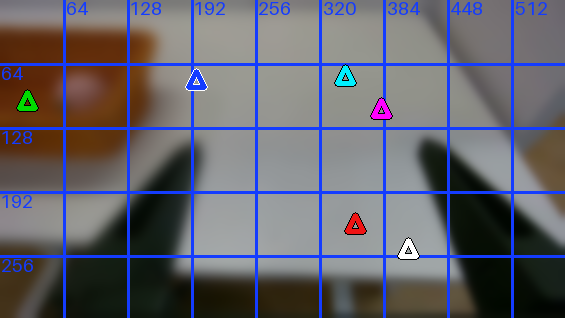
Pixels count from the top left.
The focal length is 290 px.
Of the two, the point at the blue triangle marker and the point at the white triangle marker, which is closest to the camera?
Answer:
the point at the white triangle marker
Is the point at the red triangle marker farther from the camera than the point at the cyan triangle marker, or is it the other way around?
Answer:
the point at the cyan triangle marker
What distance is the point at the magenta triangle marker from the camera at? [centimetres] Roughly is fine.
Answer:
42 cm
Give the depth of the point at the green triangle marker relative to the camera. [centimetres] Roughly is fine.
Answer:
43 cm
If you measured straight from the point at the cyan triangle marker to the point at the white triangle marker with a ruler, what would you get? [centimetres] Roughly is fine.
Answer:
30 cm
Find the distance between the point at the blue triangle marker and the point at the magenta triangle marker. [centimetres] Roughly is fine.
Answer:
29 cm
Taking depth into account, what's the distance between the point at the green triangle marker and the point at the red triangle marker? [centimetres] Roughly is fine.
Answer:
51 cm
